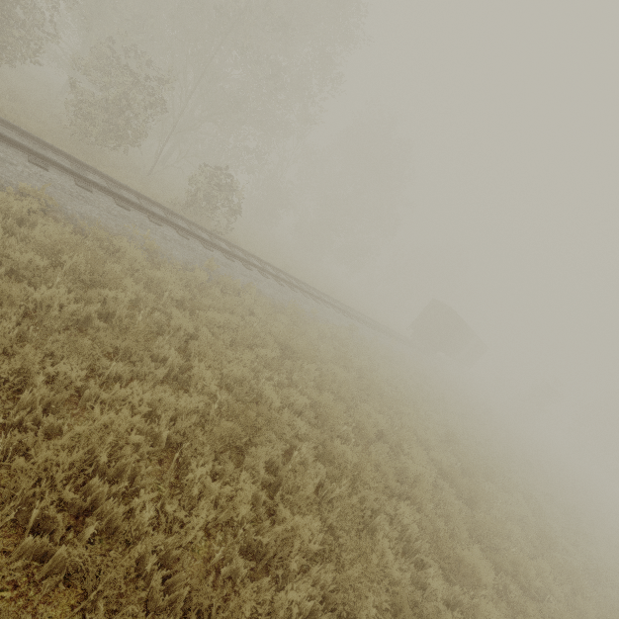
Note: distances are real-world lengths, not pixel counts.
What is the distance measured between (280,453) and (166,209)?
10130 millimetres

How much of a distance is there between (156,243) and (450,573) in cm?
1020

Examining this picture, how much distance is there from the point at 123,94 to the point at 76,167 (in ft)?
16.7

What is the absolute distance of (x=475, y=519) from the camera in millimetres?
7609

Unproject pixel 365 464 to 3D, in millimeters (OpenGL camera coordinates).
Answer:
(1047, -2890, -5902)

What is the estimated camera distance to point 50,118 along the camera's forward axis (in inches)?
538

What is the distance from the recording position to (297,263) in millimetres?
26989

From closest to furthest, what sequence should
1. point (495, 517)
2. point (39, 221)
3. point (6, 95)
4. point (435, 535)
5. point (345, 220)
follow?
1. point (435, 535)
2. point (39, 221)
3. point (495, 517)
4. point (6, 95)
5. point (345, 220)

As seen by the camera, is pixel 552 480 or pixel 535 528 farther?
pixel 552 480

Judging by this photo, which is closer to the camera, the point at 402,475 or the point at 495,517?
the point at 402,475

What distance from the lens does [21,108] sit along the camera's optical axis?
12.1 meters

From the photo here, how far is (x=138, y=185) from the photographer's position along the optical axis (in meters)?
14.0

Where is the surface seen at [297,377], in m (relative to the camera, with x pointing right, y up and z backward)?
(-0.31, -1.72, -8.02)

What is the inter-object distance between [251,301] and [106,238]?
4.14 metres

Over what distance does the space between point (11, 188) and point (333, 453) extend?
8.27 m

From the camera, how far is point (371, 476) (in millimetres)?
5823

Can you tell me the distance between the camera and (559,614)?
6257mm

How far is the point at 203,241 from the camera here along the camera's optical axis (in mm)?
11640

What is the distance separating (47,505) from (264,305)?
9320mm

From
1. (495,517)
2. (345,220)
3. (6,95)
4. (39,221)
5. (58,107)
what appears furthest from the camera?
(345,220)

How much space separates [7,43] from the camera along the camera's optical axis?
433 inches

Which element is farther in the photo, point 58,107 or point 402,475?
point 58,107
